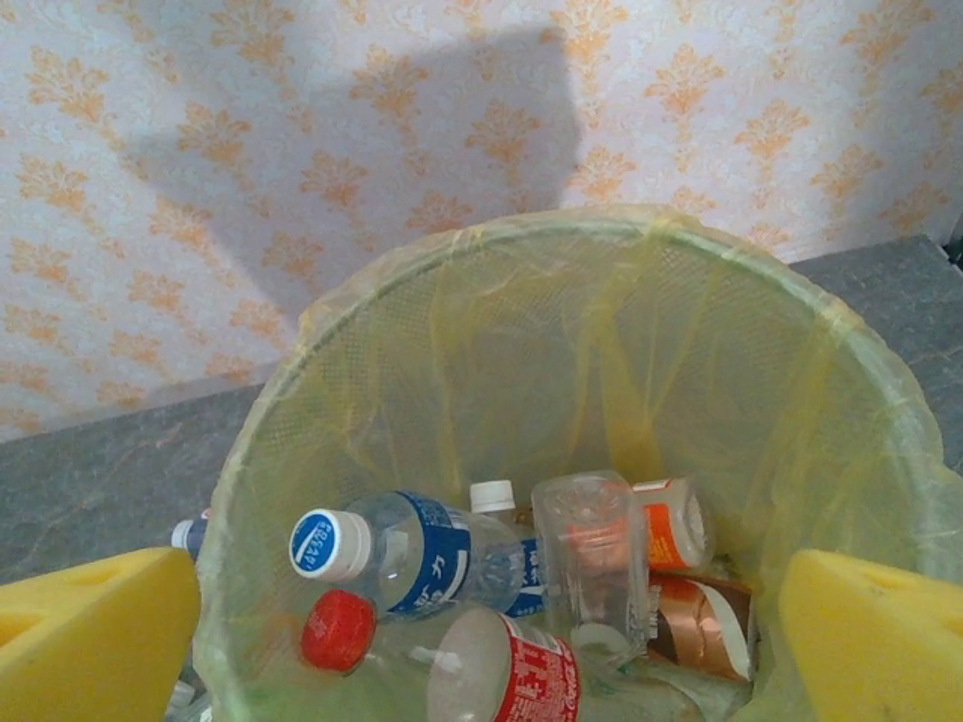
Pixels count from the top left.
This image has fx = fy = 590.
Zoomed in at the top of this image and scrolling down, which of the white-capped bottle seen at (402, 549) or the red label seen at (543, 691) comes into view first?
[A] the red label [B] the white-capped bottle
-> B
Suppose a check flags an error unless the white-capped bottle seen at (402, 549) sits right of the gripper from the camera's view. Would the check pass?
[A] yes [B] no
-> B
